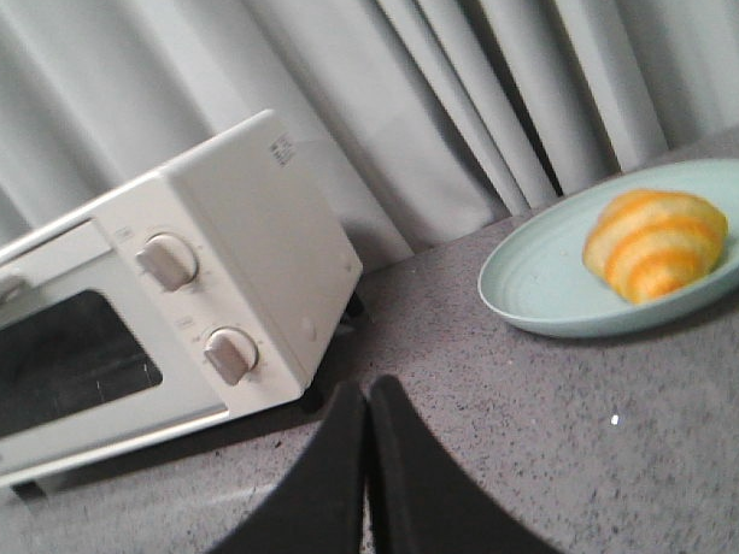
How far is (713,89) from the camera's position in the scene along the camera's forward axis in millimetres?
531

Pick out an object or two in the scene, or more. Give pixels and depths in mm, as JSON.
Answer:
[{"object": "bread", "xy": [656, 246], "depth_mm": 336}]

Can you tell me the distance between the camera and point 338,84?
23.20 inches

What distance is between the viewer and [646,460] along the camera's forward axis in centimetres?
26.1

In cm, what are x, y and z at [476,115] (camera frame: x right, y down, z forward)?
(10.3, -15.6, 56.5)

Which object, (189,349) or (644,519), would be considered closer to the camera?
(644,519)

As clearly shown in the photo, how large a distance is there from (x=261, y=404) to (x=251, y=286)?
0.087m

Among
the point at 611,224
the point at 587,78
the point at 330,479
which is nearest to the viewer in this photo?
the point at 330,479

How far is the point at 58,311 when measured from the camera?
1.393 ft

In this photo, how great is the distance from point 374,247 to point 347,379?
22.0 centimetres

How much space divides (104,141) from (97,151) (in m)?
0.028

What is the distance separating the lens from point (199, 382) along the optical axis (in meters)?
0.427

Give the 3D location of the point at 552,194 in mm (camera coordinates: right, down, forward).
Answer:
(184, -83, 591)

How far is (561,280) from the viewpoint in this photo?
0.433 metres

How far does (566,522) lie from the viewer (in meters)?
0.255

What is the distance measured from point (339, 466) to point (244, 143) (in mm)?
393

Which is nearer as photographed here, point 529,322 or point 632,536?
point 632,536

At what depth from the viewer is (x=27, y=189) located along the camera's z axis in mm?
665
